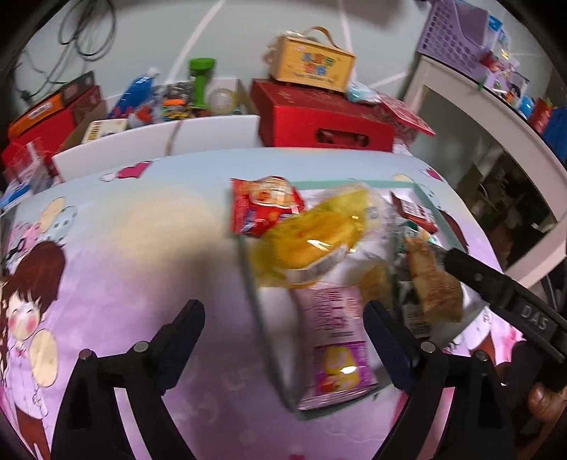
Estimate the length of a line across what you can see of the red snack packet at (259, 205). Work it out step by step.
Real size ≈ 6.9 cm
Edge pixels: (232, 206), (304, 205)
Size in pixels = √((304 − 232)² + (206 − 205)²) = 72 px
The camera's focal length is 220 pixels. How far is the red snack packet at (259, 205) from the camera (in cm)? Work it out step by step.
Distance = focal length × real size ÷ size in pixels = 220 × 6.9 ÷ 72 = 21.1 cm
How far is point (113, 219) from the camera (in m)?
0.20
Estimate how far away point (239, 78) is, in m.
0.48
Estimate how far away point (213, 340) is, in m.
0.16
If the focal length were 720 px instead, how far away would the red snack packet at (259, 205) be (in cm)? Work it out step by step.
Distance = focal length × real size ÷ size in pixels = 720 × 6.9 ÷ 72 = 69.0 cm
